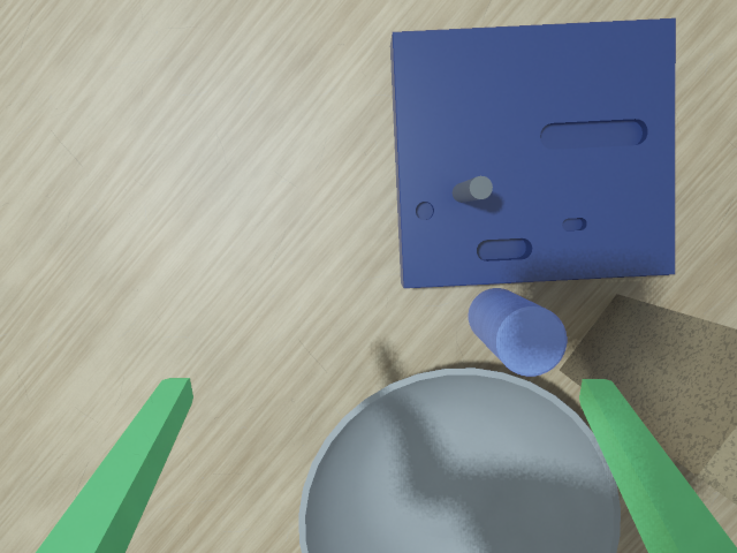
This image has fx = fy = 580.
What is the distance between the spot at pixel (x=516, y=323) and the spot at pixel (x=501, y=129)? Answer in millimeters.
about 94 millimeters
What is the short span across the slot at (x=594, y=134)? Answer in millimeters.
about 12 millimeters
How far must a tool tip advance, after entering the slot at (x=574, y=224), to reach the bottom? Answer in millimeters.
about 6 millimeters
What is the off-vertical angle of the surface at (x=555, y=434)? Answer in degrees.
about 36°
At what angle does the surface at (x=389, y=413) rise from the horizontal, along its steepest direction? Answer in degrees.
about 45°
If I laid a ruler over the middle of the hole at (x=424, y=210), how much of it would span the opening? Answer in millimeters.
about 9 millimeters
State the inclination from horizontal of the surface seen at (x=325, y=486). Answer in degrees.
about 60°
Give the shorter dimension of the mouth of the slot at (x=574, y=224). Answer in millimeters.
about 6 millimeters
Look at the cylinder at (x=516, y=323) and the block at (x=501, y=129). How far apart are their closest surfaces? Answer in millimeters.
about 5 millimeters
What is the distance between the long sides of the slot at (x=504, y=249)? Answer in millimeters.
about 10 millimeters
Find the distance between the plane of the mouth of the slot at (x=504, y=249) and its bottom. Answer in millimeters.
about 11 millimeters
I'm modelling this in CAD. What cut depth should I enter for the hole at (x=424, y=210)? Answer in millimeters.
about 5 millimeters
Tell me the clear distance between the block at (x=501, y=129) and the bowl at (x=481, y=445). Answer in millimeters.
about 40 millimeters
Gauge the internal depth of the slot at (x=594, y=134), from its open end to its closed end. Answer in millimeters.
about 5 millimeters
